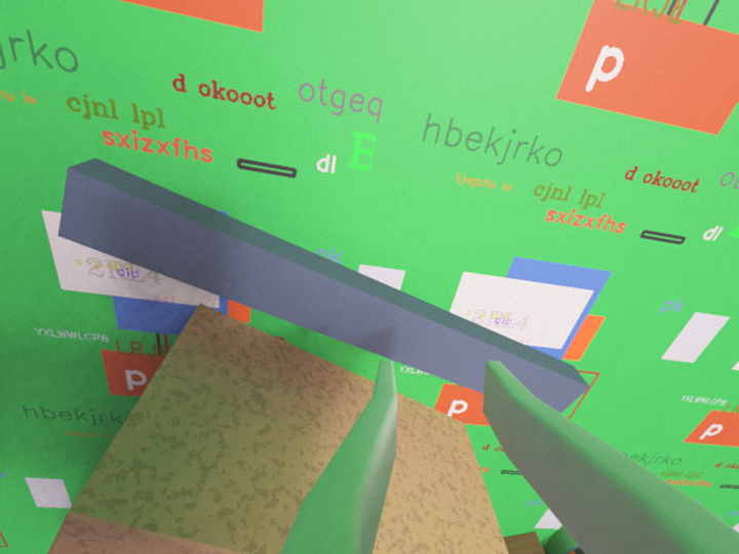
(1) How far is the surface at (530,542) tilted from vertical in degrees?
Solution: 0
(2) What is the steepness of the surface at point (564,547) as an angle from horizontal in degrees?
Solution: 90
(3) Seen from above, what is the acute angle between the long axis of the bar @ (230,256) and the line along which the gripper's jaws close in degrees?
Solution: 28
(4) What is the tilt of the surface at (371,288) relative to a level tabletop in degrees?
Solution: 89
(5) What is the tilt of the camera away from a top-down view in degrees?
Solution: 30
